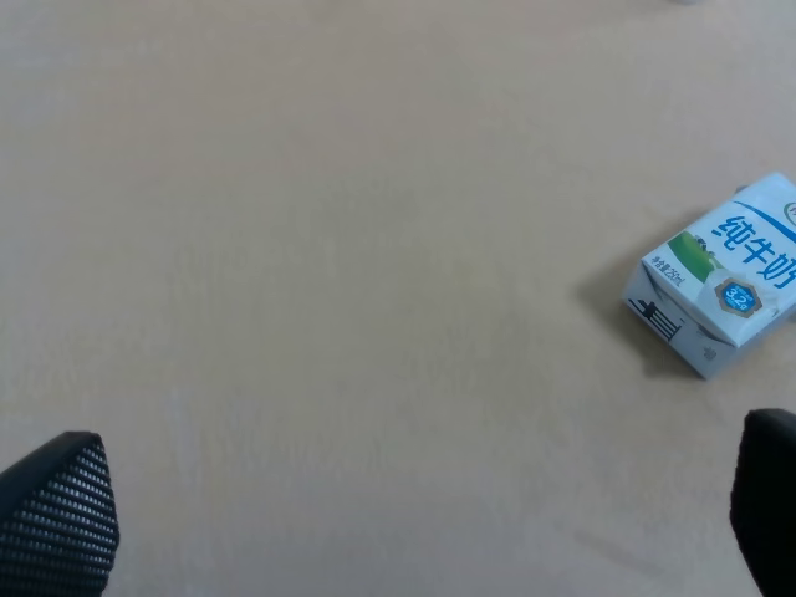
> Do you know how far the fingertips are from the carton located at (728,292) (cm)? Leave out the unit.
30.0
